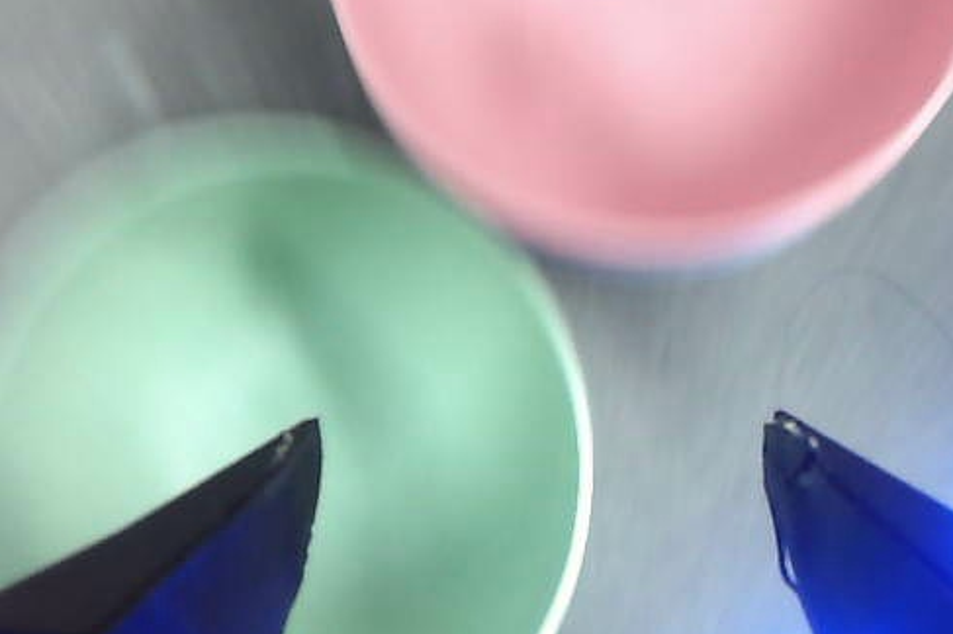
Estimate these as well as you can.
How far ahead of the fingertips, along the approach axis, is the green bowl at (241, 278), in cm? Leave out the unit.
12.8
Does the end effector need a leftward or rightward shift to align with the green bowl at (241, 278)?
left
